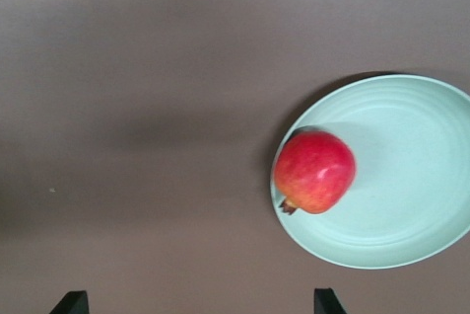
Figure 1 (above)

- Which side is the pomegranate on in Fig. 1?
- right
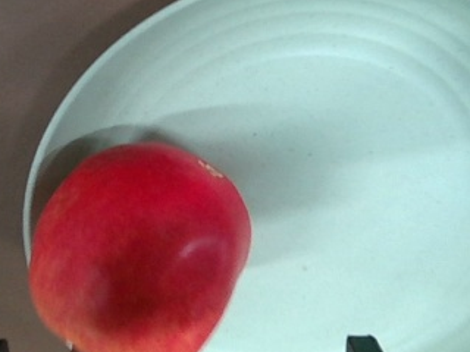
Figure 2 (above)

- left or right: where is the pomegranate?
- left
